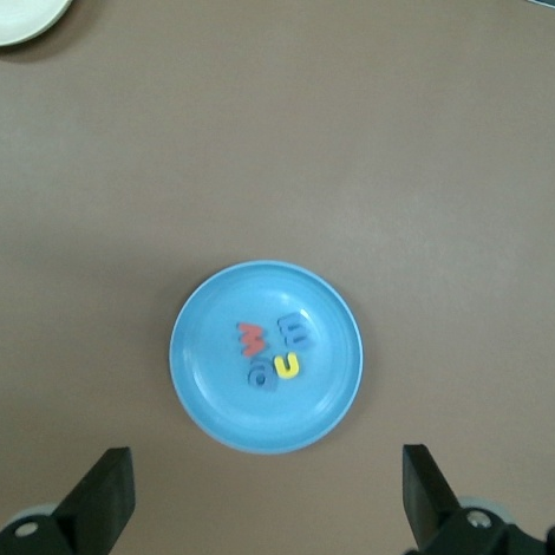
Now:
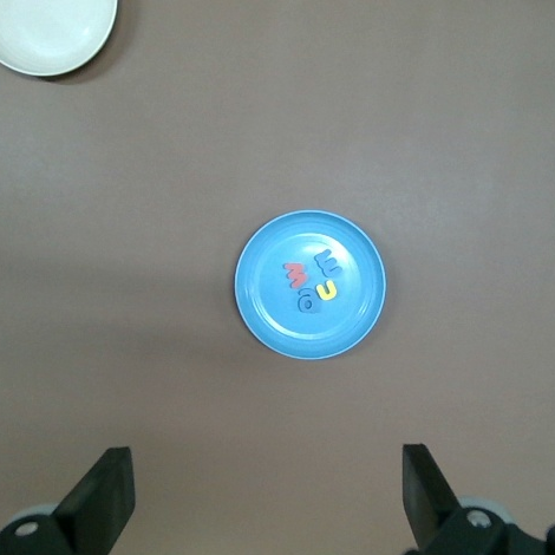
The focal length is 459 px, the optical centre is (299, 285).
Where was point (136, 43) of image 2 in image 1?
[101, 24]
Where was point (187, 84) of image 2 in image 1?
[154, 83]
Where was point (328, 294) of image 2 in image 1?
[288, 371]
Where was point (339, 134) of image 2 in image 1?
[332, 172]
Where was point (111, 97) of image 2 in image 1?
[60, 85]
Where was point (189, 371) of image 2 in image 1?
[100, 437]
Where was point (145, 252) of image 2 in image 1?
[70, 280]
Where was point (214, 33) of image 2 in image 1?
[197, 27]
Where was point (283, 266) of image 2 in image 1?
[237, 325]
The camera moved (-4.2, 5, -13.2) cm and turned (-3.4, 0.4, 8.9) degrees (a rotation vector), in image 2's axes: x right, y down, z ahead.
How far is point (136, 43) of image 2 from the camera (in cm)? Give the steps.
In image 1: (101, 24)
Lens distortion: small
Without the rotation = (101, 24) rotated by (3.4, -0.4, -8.9) degrees = (49, 22)
Disparity in x = 49 - 136 = -87 px
Pixels from centre = 49 - 299 = -250 px
Depth = (focal length · move right - pixels from centre · move ahead) / disparity = (459 · (-4.2) - (-250) · (-13.2)) / (-87) = (-1927.8 - 3300) / (-87) = -5227.8 / (-87) = 60.1 cm
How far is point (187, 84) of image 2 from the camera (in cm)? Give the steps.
In image 1: (154, 83)
Lens distortion: small
Without the rotation = (154, 83) rotated by (3.4, -0.4, -8.9) degrees = (114, 75)
Disparity in x = 114 - 187 = -73 px
Pixels from centre = 114 - 299 = -185 px
Depth = (focal length · move right - pixels from centre · move ahead) / disparity = (459 · (-4.2) - (-185) · (-13.2)) / (-73) = (-1927.8 - 2442) / (-73) = -4369.8 / (-73) = 59.9 cm
